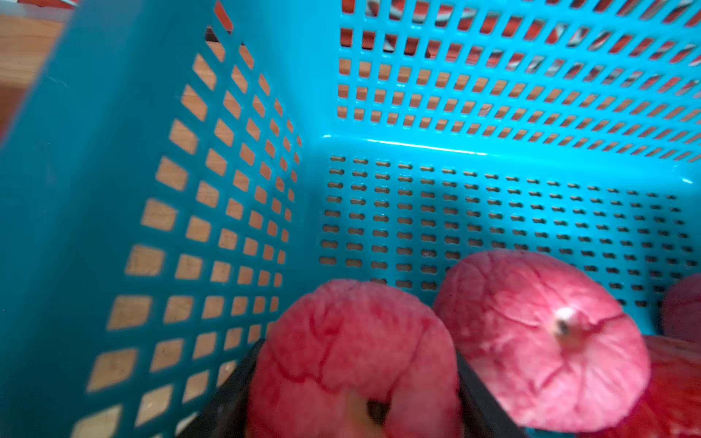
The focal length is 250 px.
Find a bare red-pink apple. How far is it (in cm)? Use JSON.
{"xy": [353, 333], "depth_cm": 7.4}
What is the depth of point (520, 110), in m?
0.152
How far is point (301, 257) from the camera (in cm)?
14.7
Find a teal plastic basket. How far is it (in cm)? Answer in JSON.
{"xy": [114, 152], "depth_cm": 5.9}
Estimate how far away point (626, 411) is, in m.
0.084
